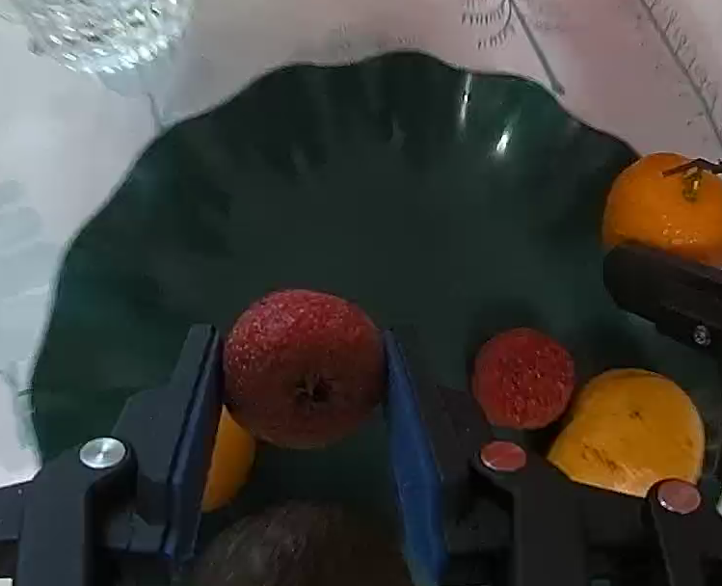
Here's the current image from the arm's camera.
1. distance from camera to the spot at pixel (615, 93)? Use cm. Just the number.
24.6
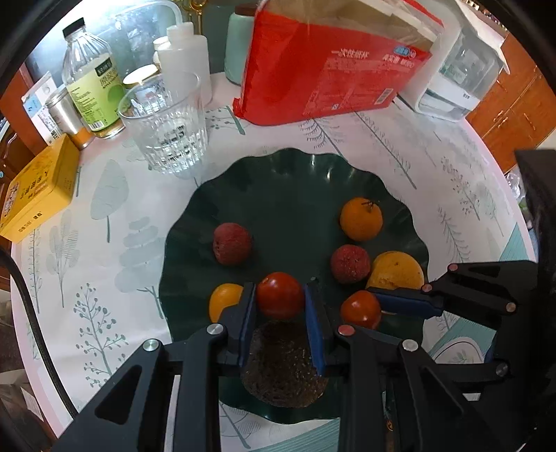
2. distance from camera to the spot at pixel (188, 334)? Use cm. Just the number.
13.7
